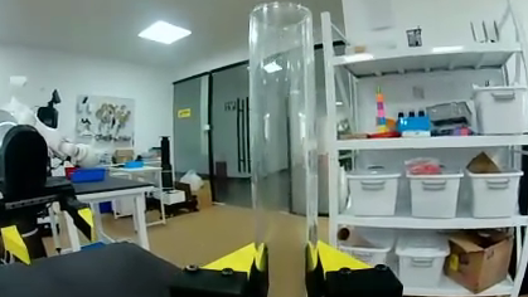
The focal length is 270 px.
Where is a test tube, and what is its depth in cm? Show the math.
Location: (280, 30)
Opposite edges: (255, 219), (316, 218)
Apparent size = √((316 − 255)² + (219 − 218)²) = 61 px
Actual size ≈ 2.3 cm
Distance from the camera = focal length × actual size / apparent size = 270 × 2.3 / 61 = 10.2 cm
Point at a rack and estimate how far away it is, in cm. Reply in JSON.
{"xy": [451, 68], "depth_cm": 150.1}
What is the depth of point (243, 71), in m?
4.00
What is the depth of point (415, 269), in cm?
122.9
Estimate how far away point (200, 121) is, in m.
4.46
